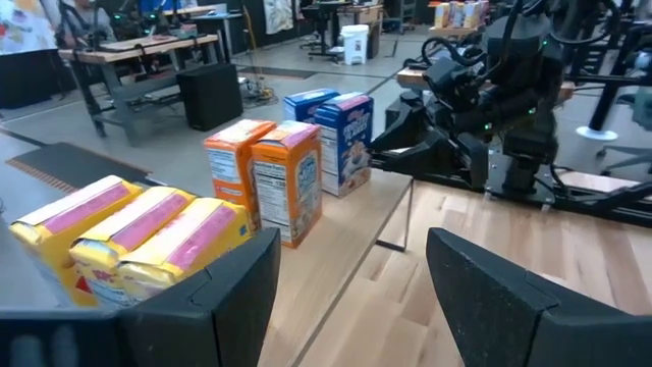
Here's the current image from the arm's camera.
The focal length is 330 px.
Depth to the yellow box at <127, 228>, please.
=> 201 millimeters.
How long do you think the orange box at <286, 152> is?
=> 134 millimeters.
What's the depth of the orange box at <286, 152> in this frame?
=> 304 millimeters.
Tell me the distance between the camera and the blue box at <344, 113>.
=> 396 millimeters.
